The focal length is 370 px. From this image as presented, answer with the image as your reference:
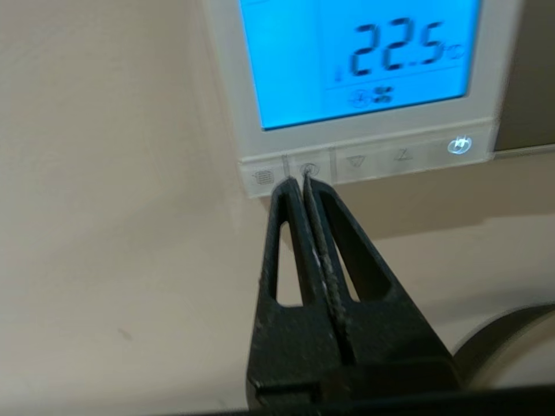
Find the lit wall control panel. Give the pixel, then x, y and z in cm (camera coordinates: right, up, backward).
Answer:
(361, 75), at (2.5, 3.9, -11.3)

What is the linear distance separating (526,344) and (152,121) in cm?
24.0

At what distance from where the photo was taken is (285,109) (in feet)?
0.382

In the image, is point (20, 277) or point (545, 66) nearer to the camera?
point (545, 66)

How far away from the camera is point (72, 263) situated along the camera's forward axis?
0.167m

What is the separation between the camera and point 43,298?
0.179 meters

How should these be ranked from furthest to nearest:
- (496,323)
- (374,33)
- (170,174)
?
(496,323)
(170,174)
(374,33)

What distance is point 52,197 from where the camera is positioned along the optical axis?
0.479ft

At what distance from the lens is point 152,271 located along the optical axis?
0.569 feet

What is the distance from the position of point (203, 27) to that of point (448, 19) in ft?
0.233

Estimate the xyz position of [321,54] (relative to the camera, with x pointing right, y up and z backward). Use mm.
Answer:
(13, 44, -108)

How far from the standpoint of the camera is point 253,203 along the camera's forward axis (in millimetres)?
155

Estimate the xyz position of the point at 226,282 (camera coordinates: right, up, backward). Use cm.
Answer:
(-2.5, -3.7, -18.1)

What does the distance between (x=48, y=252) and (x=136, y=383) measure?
0.371 feet

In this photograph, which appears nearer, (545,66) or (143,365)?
(545,66)

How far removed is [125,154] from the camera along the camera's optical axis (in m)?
0.138

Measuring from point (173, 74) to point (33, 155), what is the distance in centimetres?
6.4

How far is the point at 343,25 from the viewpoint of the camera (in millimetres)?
104
